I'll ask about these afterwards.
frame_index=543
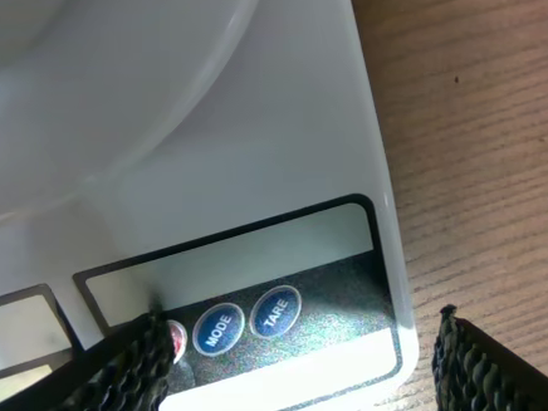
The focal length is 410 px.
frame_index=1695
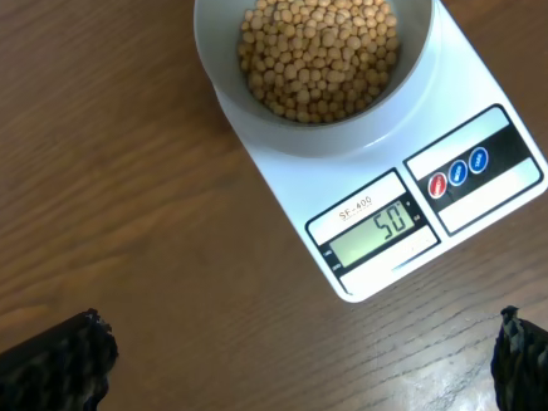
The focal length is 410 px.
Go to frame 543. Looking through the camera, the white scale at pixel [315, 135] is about 8.8 centimetres away.
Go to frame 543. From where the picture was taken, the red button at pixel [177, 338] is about 9.9 centimetres away.
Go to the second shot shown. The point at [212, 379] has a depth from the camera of 29.3 centimetres.
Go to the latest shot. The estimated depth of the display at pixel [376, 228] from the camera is 25.2 centimetres.
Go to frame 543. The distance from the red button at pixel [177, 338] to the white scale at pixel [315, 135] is 5.8 centimetres.
